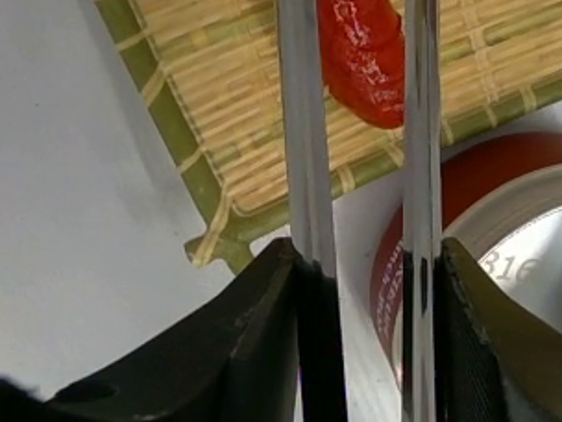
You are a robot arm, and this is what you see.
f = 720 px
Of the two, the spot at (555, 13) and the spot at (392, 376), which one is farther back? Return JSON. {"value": "spot at (392, 376)"}
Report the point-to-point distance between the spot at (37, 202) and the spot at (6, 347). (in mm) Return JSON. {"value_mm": 55}
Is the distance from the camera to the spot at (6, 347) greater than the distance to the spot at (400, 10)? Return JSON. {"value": true}
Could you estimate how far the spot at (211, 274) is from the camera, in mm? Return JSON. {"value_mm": 258}
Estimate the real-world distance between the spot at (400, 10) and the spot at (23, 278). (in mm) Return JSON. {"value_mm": 149}
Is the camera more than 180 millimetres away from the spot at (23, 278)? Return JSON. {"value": true}
